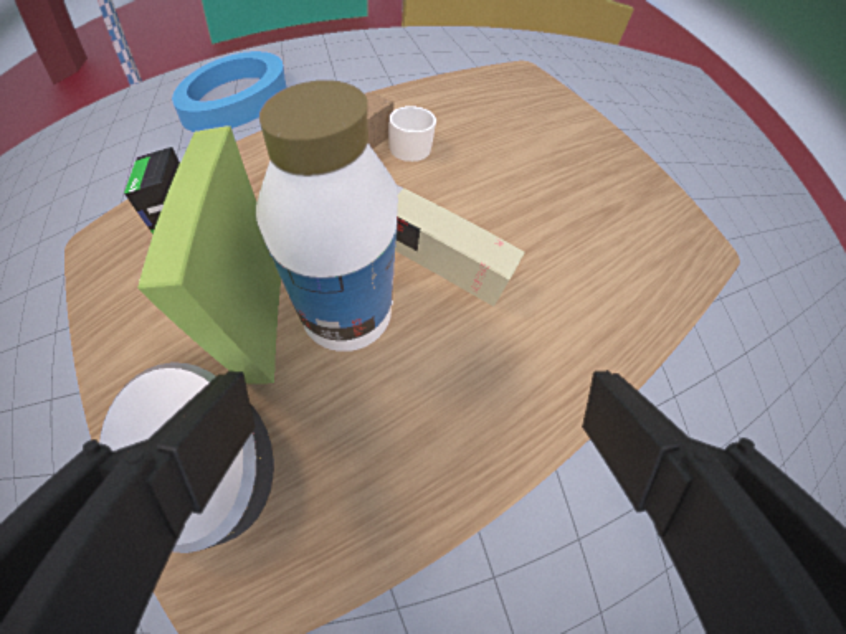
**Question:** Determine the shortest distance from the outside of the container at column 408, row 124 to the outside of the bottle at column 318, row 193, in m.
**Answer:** 0.095

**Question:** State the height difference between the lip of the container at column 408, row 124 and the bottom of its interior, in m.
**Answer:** 0.020

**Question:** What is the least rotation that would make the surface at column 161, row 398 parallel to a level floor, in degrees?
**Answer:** 0

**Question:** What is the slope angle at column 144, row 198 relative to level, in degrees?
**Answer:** 90

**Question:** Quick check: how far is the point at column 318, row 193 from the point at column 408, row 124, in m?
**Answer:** 0.188

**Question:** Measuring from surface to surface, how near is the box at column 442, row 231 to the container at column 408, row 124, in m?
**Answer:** 0.054

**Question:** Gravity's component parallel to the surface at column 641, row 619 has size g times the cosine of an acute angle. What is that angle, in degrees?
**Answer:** 90

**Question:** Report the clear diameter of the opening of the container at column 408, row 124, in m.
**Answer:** 0.029

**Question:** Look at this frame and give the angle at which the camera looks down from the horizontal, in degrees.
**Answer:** 65

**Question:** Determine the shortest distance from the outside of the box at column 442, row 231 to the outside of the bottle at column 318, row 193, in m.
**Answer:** 0.020

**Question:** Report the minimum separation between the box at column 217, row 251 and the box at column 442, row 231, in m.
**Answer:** 0.056

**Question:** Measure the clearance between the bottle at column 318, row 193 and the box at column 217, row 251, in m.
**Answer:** 0.012

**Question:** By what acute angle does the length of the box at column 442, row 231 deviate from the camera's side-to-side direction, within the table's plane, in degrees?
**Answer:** 31

